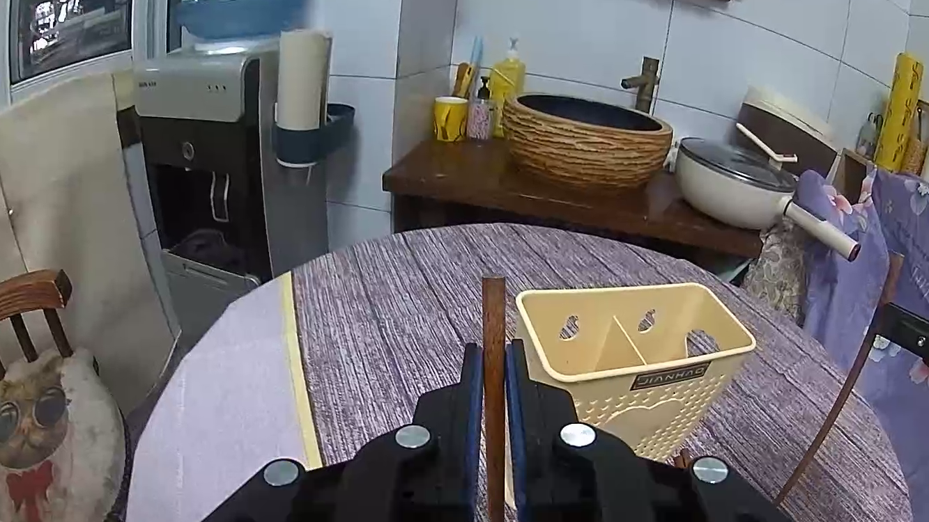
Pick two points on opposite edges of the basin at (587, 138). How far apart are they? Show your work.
Physical span ≈ 34.9 cm
Edge pixels: (501, 130), (664, 164)
Span in pixels = √((664 − 501)² + (164 − 130)²) = 167 px
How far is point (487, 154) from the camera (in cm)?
99.5
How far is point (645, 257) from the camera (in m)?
0.63
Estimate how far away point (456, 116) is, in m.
1.04
